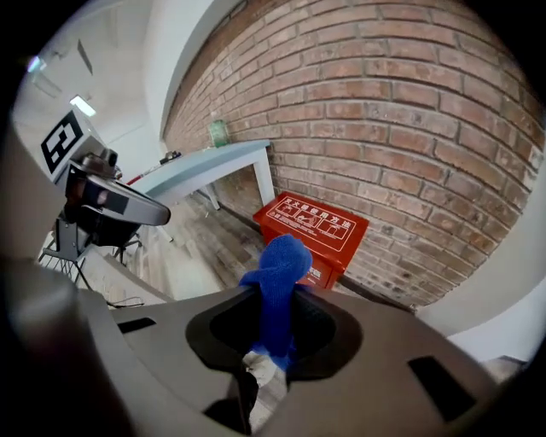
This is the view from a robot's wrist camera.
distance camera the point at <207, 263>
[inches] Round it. 40 in
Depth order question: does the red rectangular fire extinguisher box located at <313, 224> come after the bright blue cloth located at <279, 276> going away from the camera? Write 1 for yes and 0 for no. 1
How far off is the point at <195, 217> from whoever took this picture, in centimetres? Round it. 163 cm
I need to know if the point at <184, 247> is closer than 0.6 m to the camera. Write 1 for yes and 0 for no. 0
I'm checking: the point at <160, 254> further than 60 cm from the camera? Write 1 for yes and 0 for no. 1
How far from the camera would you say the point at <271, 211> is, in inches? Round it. 19 in
